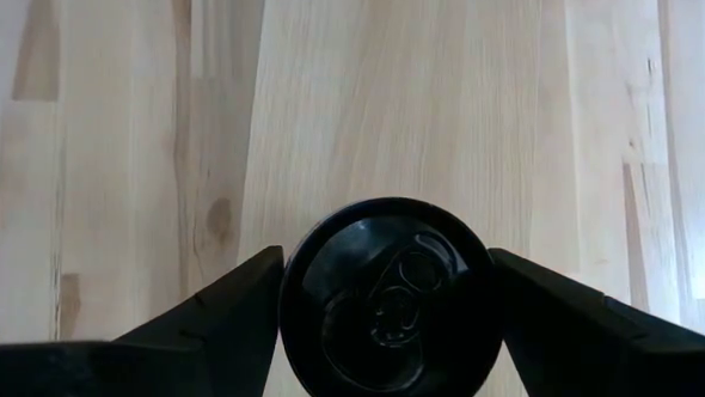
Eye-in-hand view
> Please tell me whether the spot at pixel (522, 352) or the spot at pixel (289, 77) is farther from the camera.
The spot at pixel (289, 77) lies farther out.
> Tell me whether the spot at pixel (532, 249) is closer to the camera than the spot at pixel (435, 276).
nope
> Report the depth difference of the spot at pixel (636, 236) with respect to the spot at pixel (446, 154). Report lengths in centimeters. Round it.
The spot at pixel (636, 236) is 6 cm farther back.
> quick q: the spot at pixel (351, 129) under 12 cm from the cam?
nope
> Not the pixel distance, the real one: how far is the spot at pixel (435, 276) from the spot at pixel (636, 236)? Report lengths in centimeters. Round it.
I'd say 32 cm.
